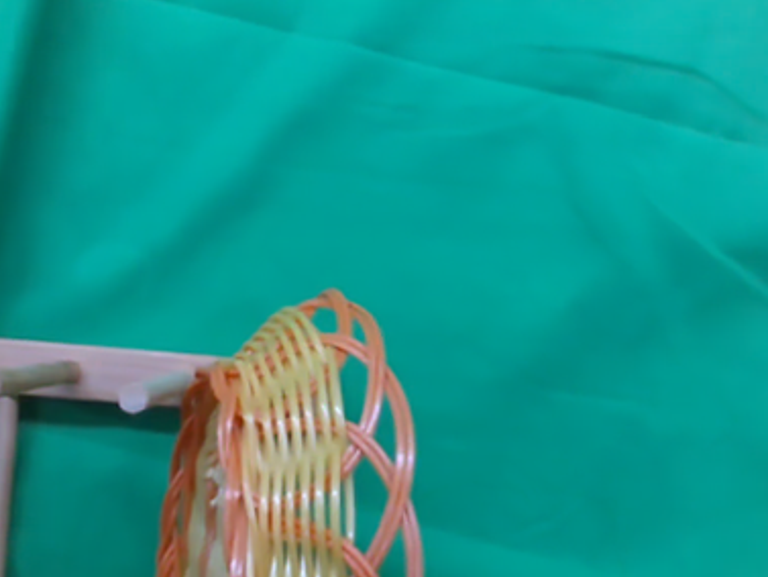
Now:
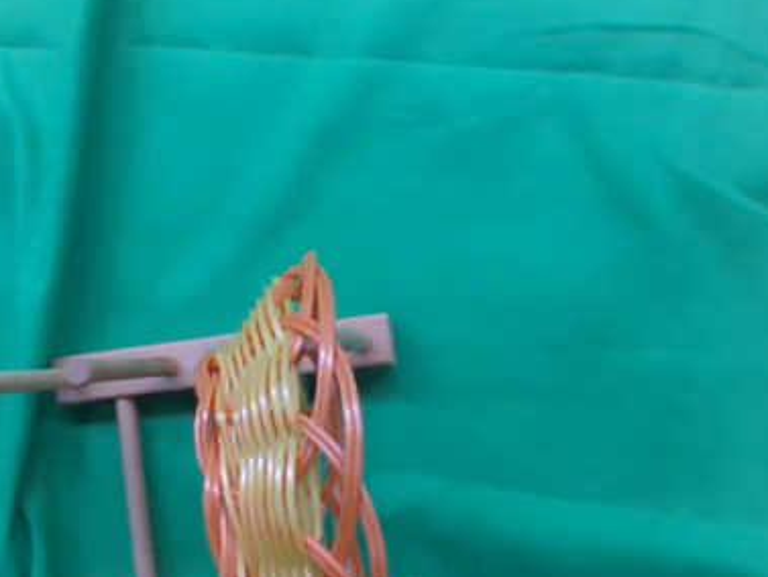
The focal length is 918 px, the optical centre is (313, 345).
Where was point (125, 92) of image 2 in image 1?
[76, 39]
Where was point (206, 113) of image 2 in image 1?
[167, 76]
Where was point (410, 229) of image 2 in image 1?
[376, 238]
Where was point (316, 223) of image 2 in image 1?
[275, 217]
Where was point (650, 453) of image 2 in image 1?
[595, 506]
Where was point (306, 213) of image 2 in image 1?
[265, 204]
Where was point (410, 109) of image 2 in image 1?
[392, 108]
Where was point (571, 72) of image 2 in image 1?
[565, 96]
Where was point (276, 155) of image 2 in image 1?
[239, 136]
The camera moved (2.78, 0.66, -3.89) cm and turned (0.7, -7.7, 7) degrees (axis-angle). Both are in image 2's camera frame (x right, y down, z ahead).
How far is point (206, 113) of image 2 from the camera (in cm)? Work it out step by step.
Match in image 1: (167, 76)
Lens distortion: small
Corrected for the turn = (167, 76) rotated by (-0.7, 7.7, -7) degrees = (261, 104)
Disparity in x = 261 - 206 = 55 px
Pixels from centre = 261 - 313 = -52 px
Depth = (focal length * move right - pixels from centre * move ahead) / disparity = (918 * 2.78 - (-52) * (-3.89)) / 55 = (2552.04 - 202.28) / 55 = 2349.76 / 55 = 42.7 cm
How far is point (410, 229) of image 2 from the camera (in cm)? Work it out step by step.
Match in image 1: (376, 238)
Lens distortion: small
Corrected for the turn = (376, 238) rotated by (-0.7, 7.7, -7) degrees = (488, 233)
Disparity in x = 488 - 410 = 78 px
Pixels from centre = 488 - 313 = 175 px
Depth = (focal length * move right - pixels from centre * move ahead) / disparity = (918 * 2.78 - 175 * (-3.89)) / 78 = (2552.04 - (-680.75)) / 78 = 3232.79 / 78 = 41.4 cm
